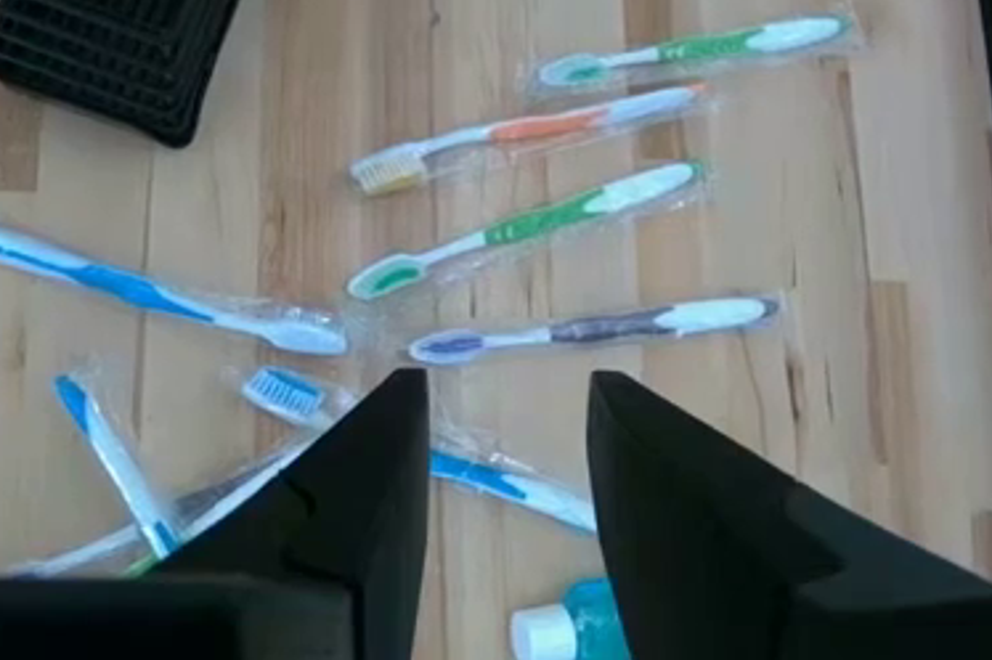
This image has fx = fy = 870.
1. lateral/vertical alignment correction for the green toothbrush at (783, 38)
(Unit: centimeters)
Right: 17.2 cm, up: 0.7 cm.
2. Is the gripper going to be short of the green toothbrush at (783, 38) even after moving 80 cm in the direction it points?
No.
